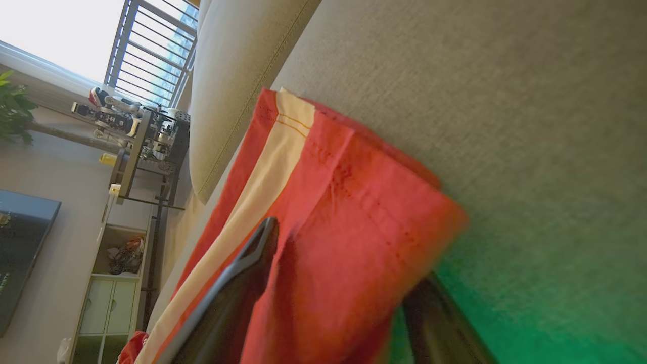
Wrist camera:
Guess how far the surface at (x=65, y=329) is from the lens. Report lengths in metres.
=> About 1.749 m from the camera.
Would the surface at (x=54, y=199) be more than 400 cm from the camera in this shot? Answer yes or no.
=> no
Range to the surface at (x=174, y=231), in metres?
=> Looks like 2.163 m.
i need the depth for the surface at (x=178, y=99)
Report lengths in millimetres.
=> Roughly 3513 mm.
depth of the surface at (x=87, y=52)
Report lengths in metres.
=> Maybe 2.839 m.
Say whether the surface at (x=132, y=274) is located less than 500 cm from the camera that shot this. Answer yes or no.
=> yes
